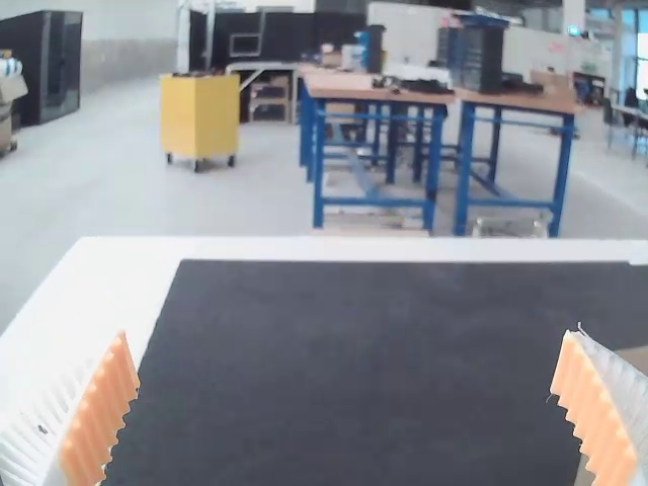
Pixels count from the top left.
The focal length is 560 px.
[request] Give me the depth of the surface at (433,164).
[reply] Roughly 3.19 metres.
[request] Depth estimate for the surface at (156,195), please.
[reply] Roughly 3.63 metres.
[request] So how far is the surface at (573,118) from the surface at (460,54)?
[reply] Roughly 0.82 metres.
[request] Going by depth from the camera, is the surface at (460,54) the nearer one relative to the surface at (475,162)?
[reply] Yes.
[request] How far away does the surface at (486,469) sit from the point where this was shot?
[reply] Roughly 0.52 metres.
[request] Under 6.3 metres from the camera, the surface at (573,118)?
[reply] Yes.
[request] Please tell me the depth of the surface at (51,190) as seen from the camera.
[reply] Roughly 3.67 metres.
